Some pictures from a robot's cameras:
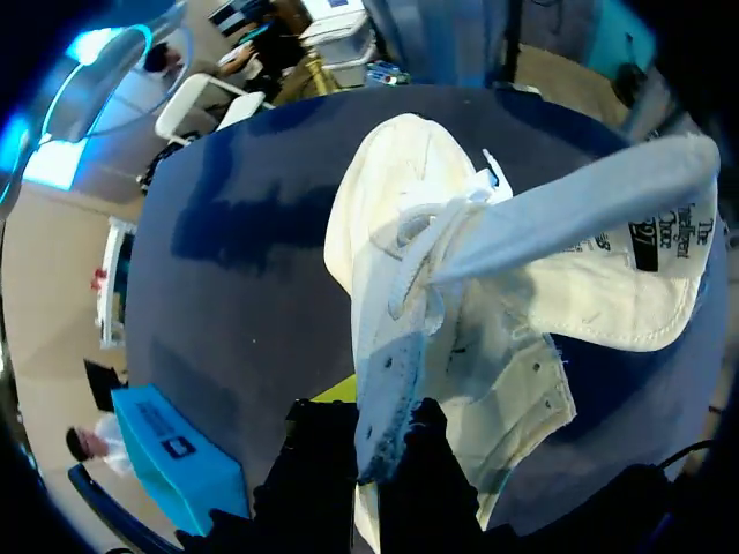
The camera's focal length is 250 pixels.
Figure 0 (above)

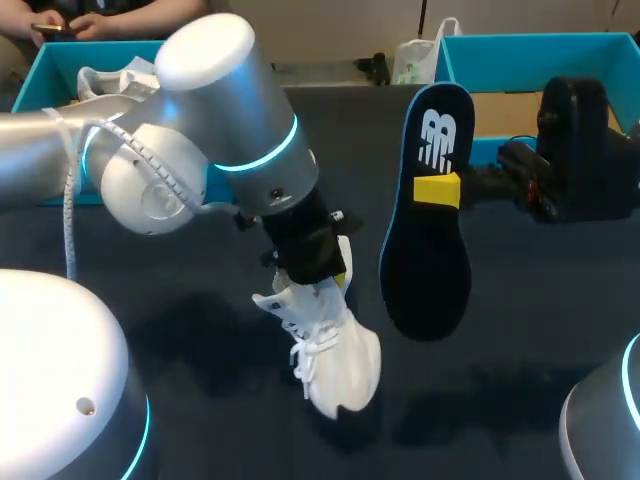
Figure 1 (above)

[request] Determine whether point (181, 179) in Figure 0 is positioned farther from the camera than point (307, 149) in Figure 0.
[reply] yep
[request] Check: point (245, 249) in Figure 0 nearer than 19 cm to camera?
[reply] nope
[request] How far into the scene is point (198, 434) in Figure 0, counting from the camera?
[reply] It's about 32.3 cm away.
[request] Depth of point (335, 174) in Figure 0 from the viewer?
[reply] Roughly 28.7 cm from the viewpoint.
